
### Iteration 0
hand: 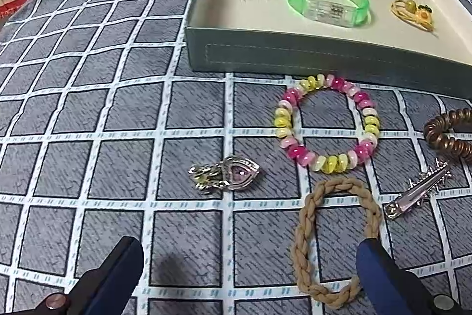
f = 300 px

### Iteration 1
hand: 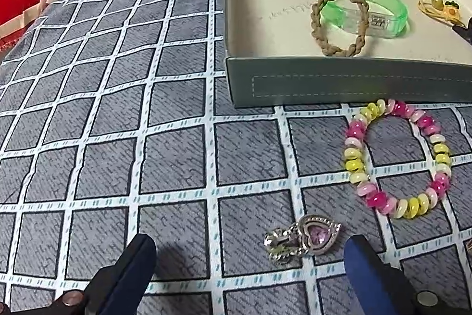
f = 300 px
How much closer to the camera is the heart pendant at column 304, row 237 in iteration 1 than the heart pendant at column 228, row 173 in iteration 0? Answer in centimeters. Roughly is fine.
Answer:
3
